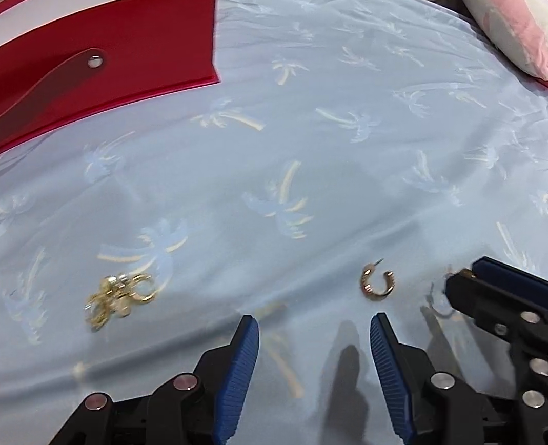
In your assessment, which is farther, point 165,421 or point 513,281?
point 513,281

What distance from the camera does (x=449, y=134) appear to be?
0.787ft

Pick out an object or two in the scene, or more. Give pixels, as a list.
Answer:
- open red box (61, 59)

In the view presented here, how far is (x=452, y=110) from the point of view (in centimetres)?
26.6

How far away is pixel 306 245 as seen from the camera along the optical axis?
16.4cm

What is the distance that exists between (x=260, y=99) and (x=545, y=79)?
479 mm

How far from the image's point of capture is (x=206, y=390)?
0.252 feet

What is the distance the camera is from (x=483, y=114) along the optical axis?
27.5 centimetres

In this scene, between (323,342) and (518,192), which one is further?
(518,192)

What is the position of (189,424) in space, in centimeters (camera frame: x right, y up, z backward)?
(-2.2, -4.9, -6.4)

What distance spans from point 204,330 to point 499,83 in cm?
48.7

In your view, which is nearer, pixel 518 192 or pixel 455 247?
pixel 455 247

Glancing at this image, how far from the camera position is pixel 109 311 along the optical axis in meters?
0.135

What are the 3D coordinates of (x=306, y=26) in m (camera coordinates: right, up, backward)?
(0.033, 0.248, -0.342)

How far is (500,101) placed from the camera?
307mm

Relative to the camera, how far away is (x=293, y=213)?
0.577ft

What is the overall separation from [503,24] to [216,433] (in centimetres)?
66.9

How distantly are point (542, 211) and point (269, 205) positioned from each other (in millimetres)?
229
